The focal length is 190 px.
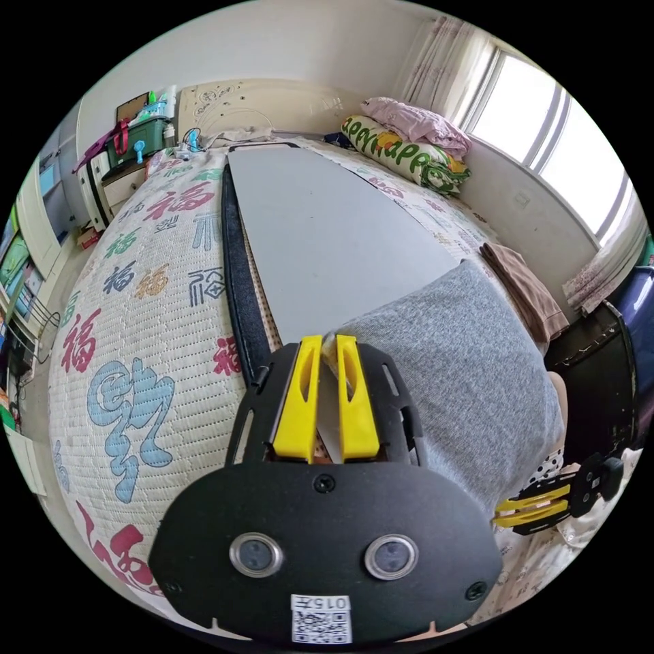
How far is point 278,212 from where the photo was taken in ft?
1.056

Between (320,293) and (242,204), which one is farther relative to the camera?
(242,204)

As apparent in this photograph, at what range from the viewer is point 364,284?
0.261 meters

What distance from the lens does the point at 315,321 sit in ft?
0.712

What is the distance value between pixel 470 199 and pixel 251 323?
1.702 metres

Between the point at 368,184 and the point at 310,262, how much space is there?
1.712 ft

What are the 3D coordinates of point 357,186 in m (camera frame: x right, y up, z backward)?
(0.092, 0.463, -0.493)

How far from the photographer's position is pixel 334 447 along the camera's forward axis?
158 millimetres

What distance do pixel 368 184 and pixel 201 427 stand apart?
0.762m

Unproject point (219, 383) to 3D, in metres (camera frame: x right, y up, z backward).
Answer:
(-0.114, -0.052, -0.177)

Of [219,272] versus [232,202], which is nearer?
[219,272]

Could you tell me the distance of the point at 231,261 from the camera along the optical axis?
0.811ft

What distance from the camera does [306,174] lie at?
1.598ft

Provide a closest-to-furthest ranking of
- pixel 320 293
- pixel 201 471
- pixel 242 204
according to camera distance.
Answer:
pixel 201 471 → pixel 320 293 → pixel 242 204

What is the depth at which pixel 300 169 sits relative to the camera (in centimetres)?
50.8

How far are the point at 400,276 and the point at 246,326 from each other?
24.0 centimetres

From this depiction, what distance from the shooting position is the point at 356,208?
15.29 inches

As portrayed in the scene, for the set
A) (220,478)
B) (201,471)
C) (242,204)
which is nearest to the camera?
(220,478)

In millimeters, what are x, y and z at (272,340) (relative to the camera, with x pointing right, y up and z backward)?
(-62, -7, -204)

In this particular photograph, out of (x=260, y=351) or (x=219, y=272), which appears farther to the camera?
(x=219, y=272)

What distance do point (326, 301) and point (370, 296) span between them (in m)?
0.063

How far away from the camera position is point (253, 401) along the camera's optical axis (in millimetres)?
76

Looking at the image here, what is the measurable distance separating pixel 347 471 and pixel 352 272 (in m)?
0.256
